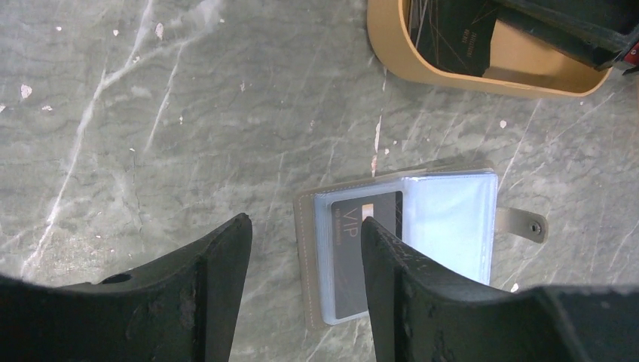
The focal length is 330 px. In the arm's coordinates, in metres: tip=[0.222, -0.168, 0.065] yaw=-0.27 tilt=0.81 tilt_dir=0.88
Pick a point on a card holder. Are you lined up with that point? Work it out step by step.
Card holder: at (433, 204)
Where the gripper would land if lowered vertically: (270, 196)
Error right in the image ≈ 0.115 m
Error up in the image ≈ -0.011 m
Image right, in the arm's axes = (cos(yaw), sin(yaw)) = (cos(-0.27), sin(-0.27)) = (0.964, -0.267)
Image up, in the arm's axes = (-sin(yaw), cos(yaw)) = (0.267, 0.964)
Move = error right × image right + error up × image up = 0.115 × (0.964, -0.267) + (-0.011) × (0.267, 0.964) = (0.108, -0.041) m
Target = tip + move = (0.222, -0.168) + (0.108, -0.041) = (0.330, -0.209) m
Length of the move = √(0.108² + (-0.041)²) = 0.116 m
Lined up (within 0.02 m)? 0.116 ≥ 0.02, so no
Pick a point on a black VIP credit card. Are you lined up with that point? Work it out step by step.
Black VIP credit card: at (380, 207)
Where the gripper would land if lowered vertically: (270, 196)
Error right in the image ≈ 0.071 m
Error up in the image ≈ -0.009 m
Image right, in the arm's axes = (cos(yaw), sin(yaw)) = (cos(-0.27), sin(-0.27)) = (0.964, -0.267)
Image up, in the arm's axes = (-sin(yaw), cos(yaw)) = (0.267, 0.964)
Move = error right × image right + error up × image up = 0.071 × (0.964, -0.267) + (-0.009) × (0.267, 0.964) = (0.066, -0.028) m
Target = tip + move = (0.222, -0.168) + (0.066, -0.028) = (0.288, -0.196) m
Length of the move = √(0.066² + (-0.028)²) = 0.072 m
Lined up (within 0.02 m)? 0.072 ≥ 0.02, so no
